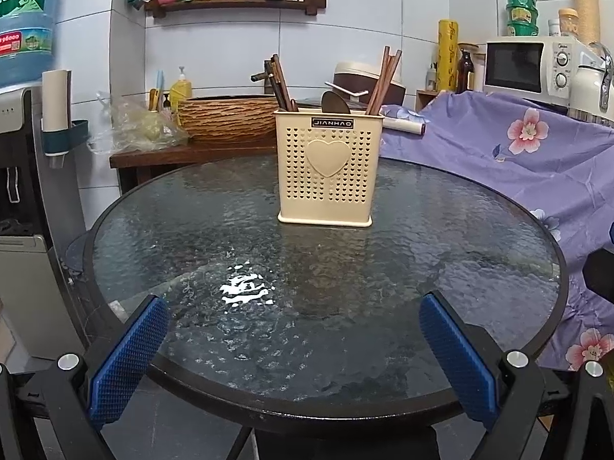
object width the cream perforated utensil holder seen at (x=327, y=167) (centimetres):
13
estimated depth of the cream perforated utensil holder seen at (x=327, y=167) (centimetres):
41
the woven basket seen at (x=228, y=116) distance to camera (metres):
0.92
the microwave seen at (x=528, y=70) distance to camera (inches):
32
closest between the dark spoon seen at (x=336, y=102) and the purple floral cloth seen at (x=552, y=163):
dark spoon
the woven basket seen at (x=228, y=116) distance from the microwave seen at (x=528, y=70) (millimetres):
1073
